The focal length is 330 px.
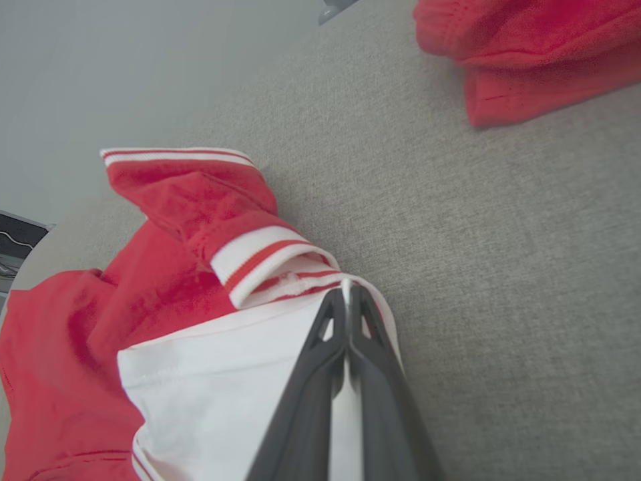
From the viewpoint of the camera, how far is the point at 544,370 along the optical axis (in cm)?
8.9

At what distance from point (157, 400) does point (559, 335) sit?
142mm

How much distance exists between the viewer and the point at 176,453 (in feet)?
0.422

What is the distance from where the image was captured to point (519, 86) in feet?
0.358

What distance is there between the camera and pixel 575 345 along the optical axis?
87 mm

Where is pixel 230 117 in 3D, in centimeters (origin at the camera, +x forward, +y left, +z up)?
(25.6, 6.8, 9.4)

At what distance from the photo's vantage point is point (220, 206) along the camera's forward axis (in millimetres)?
106

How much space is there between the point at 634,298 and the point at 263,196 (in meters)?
0.127

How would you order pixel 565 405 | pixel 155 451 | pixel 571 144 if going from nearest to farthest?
pixel 565 405, pixel 571 144, pixel 155 451

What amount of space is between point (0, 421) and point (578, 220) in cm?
44.5

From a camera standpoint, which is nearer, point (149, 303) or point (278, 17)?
point (149, 303)

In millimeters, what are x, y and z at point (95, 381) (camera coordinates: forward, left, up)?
(154, 103, -65)

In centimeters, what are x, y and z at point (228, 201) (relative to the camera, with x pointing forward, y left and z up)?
(10.8, 2.9, 1.2)

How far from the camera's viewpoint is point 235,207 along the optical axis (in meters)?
0.107

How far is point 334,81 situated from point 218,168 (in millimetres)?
106

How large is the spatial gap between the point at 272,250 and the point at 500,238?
7.5 centimetres

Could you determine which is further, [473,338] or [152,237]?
[152,237]

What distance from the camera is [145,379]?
0.437 ft

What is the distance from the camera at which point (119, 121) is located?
65.6 cm

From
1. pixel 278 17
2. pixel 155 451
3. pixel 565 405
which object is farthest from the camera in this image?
pixel 278 17

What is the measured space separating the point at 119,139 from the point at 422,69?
0.721 meters

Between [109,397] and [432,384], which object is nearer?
[432,384]

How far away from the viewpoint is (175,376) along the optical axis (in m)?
0.129
